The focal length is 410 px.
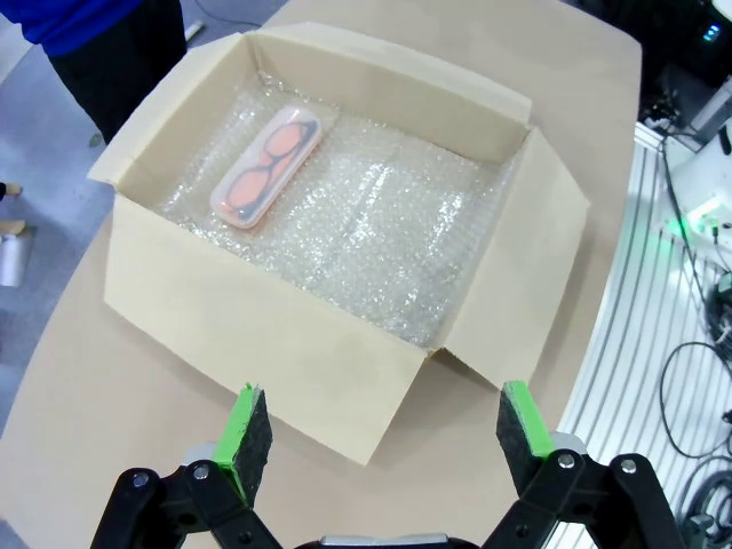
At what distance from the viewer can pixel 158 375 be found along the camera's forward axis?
15.98 inches

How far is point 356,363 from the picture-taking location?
330 mm

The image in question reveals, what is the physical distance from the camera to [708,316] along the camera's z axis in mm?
564

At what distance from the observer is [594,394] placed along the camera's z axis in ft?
1.758

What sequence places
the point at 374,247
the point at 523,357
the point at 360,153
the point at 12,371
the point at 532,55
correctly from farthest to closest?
the point at 12,371, the point at 532,55, the point at 360,153, the point at 374,247, the point at 523,357

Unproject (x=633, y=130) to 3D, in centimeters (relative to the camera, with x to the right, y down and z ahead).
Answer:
(40.5, -22.7, 50.7)

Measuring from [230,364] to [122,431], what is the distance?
17.0 cm

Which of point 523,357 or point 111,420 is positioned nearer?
point 523,357

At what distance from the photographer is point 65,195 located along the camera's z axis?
5.016 feet

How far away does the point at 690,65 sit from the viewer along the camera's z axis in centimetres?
178.9

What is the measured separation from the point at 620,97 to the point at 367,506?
2.205 ft

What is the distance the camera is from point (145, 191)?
0.414 metres

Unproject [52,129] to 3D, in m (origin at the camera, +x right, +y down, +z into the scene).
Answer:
(-1.679, -0.809, 1.659)

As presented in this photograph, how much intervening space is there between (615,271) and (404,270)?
41.3cm

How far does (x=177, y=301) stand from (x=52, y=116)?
2.241 meters

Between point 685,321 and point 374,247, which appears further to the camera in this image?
point 685,321

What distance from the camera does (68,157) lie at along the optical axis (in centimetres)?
159.3

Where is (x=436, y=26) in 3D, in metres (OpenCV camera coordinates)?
(0.112, -0.401, 0.564)

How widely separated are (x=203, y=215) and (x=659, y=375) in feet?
2.316

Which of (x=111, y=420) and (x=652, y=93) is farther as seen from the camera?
(x=652, y=93)

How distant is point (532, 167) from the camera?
36.5 cm

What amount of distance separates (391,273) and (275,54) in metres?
0.310

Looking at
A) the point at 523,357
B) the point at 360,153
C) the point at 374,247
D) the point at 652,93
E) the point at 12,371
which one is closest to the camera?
the point at 523,357
